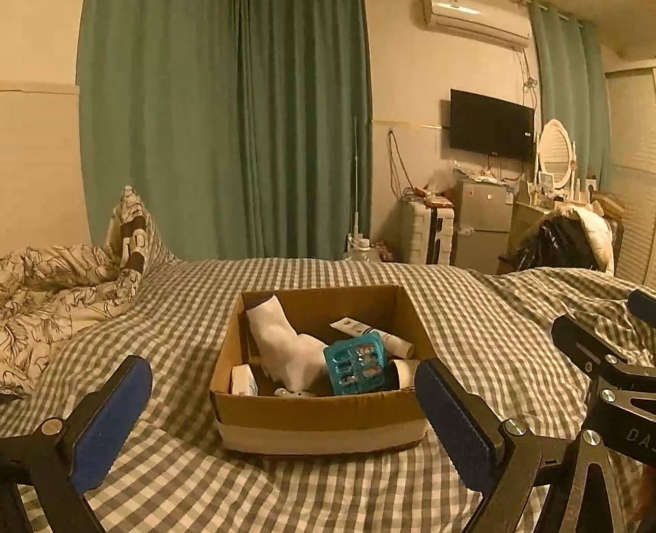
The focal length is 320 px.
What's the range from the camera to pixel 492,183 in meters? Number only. 1.80
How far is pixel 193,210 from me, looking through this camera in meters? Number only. 1.43
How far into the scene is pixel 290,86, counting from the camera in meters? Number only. 2.03
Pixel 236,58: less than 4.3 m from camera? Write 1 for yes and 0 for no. 1
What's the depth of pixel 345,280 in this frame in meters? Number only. 0.65
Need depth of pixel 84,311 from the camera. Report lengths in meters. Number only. 0.40
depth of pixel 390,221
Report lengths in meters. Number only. 2.29
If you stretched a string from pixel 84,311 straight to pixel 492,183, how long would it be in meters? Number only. 2.11
